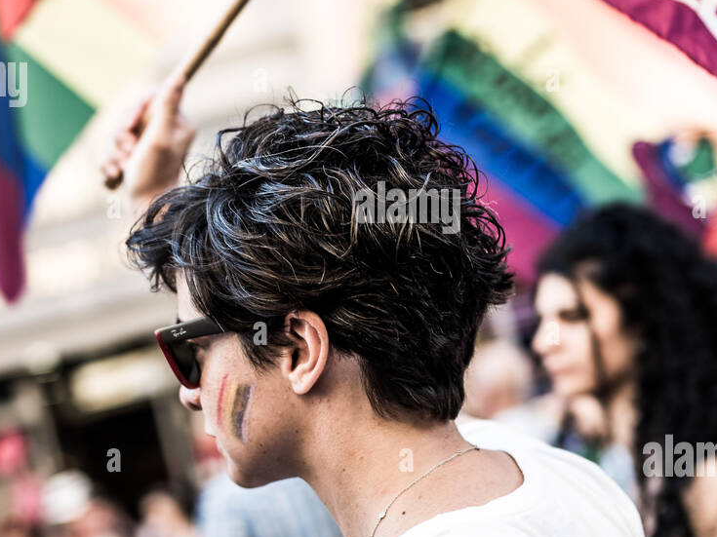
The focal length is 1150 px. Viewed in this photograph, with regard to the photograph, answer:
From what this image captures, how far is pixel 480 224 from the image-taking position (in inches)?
72.8

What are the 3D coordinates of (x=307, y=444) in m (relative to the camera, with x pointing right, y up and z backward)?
(-0.08, -0.26, -1.73)

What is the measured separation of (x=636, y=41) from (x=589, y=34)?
35 centimetres

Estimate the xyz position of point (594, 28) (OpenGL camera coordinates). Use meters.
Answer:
(1.05, 1.07, -5.07)

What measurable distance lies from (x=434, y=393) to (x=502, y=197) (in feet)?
10.3

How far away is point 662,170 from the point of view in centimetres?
495

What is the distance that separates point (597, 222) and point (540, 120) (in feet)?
4.23

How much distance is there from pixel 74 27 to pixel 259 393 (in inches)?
88.6

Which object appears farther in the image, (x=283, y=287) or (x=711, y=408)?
(x=711, y=408)

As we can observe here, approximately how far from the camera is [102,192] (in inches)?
510

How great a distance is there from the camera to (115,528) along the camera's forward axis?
7.77 metres

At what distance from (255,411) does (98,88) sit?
7.15ft

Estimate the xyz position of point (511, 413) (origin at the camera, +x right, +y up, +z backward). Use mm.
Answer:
(715, -678, -5371)

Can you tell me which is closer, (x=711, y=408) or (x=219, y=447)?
(x=219, y=447)

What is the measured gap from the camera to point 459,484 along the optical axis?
1597 mm

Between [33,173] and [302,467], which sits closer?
[302,467]

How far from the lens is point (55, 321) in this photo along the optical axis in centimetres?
1360

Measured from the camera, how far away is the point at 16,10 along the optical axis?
360 centimetres

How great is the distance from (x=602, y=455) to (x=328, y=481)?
6.81ft

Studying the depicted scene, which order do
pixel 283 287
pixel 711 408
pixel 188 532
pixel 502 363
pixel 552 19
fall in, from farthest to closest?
pixel 188 532 → pixel 502 363 → pixel 552 19 → pixel 711 408 → pixel 283 287

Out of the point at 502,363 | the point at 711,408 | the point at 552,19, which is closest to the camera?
the point at 711,408

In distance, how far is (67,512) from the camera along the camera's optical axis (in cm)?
829

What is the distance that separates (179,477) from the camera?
42.5 ft
